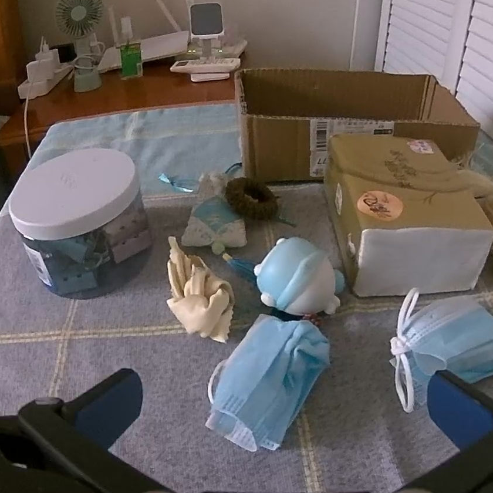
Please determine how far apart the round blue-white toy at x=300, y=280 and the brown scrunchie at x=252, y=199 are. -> 13 centimeters.
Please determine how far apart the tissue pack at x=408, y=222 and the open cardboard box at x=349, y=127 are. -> 13 centimeters.
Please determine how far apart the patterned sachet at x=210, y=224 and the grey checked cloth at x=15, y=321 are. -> 17 centimeters.
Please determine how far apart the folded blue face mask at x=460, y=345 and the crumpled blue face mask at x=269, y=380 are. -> 11 centimeters.
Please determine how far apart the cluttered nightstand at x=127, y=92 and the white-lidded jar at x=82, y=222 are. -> 59 centimeters.
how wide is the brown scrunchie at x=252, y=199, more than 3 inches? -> No.
